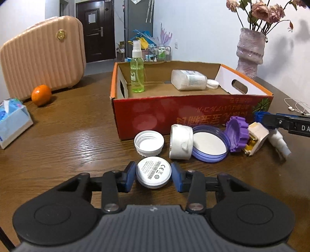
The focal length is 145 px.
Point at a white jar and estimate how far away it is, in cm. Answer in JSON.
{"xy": [181, 141], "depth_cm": 16.3}
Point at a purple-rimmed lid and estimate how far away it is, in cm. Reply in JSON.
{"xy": [210, 143], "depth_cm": 20.4}
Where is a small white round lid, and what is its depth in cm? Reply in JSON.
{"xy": [153, 172], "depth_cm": 14.8}
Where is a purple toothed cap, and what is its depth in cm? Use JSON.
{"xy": [237, 136], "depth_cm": 17.8}
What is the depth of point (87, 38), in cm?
338.3
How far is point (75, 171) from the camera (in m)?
0.170
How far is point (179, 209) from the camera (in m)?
0.058
